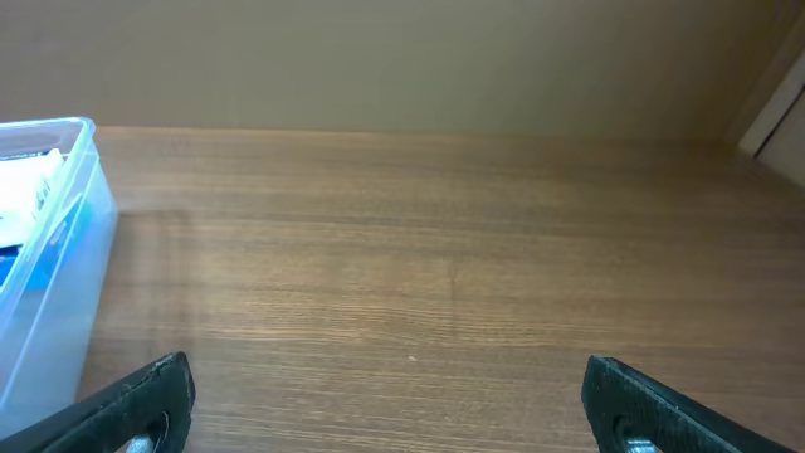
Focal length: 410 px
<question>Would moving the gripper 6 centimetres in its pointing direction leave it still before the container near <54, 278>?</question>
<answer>Yes.</answer>
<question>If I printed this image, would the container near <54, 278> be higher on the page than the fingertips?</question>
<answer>Yes.</answer>
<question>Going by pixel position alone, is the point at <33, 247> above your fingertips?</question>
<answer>Yes.</answer>
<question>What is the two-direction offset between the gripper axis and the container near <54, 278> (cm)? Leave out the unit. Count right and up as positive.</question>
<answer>-21.8, -6.5</answer>
